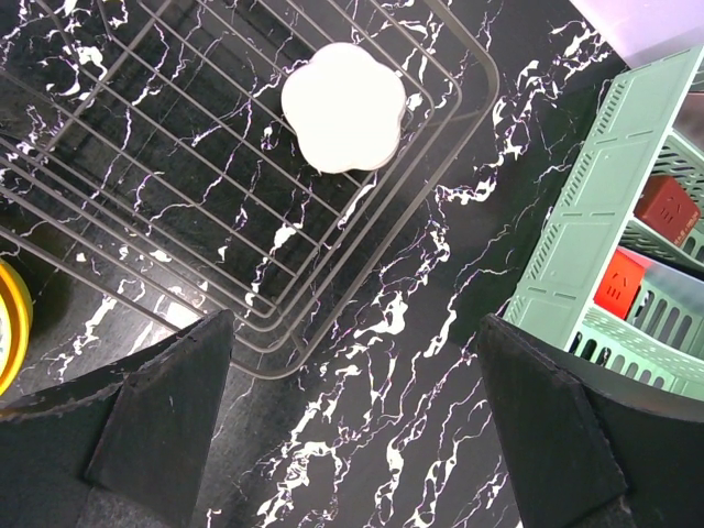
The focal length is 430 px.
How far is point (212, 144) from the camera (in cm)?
34.0
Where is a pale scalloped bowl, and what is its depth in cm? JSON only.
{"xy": [339, 107], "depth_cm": 30.5}
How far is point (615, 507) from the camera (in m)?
0.071
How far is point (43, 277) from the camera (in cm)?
31.6
